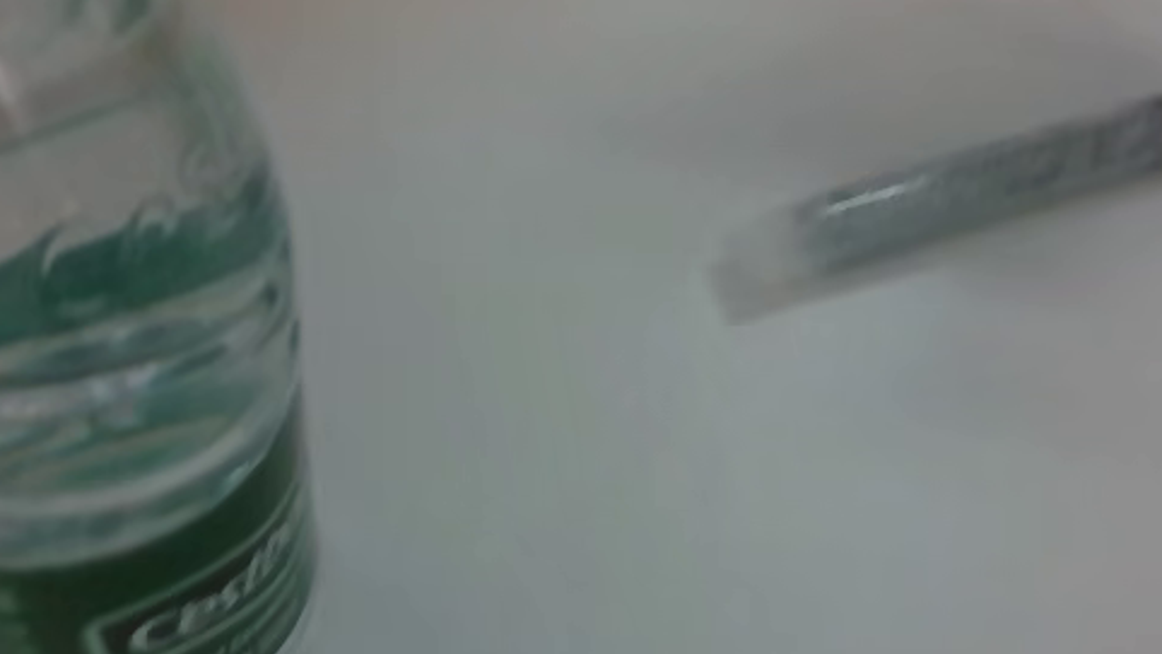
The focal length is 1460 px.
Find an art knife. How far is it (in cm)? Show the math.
Location: (948, 201)
Edges: (952, 153), (976, 232)
Apparent size = sqrt((976 - 952)^2 + (232 - 153)^2) = 83 px
Actual size: about 1.7 cm
Depth = focal length * actual size / apparent size = 1460 * 1.7 / 83 = 29.9 cm
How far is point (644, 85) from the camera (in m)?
0.32
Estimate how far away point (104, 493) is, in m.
0.17
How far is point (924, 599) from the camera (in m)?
0.26
